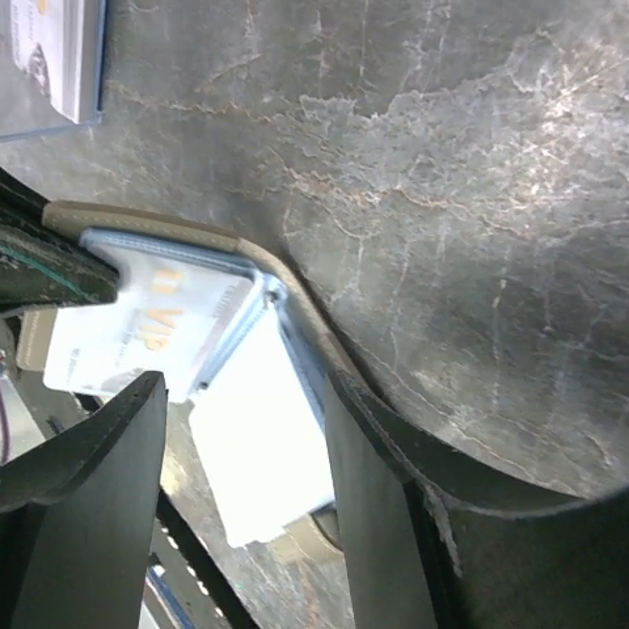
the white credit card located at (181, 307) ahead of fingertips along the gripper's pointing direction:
4 centimeters
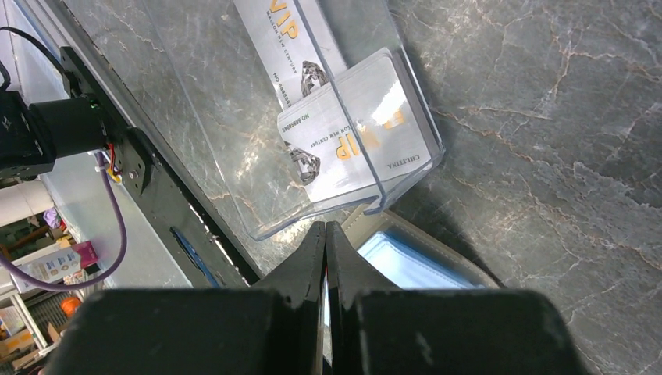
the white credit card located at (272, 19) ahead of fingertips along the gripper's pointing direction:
13 centimeters
